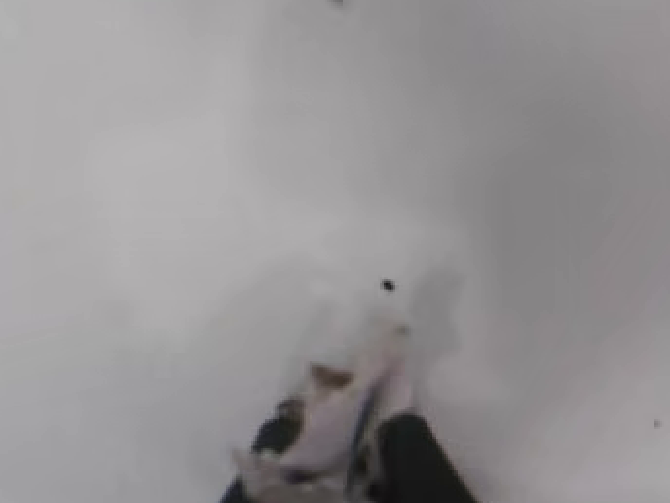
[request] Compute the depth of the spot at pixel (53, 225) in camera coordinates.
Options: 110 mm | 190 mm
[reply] 110 mm
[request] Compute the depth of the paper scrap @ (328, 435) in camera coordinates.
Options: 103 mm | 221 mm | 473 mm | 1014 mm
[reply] 103 mm
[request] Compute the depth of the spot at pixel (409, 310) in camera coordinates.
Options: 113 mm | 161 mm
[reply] 113 mm
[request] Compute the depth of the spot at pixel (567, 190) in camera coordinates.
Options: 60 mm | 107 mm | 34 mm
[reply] 107 mm
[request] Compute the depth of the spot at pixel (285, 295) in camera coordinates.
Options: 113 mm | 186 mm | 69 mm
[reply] 113 mm
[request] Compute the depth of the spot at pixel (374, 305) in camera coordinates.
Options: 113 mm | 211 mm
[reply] 113 mm
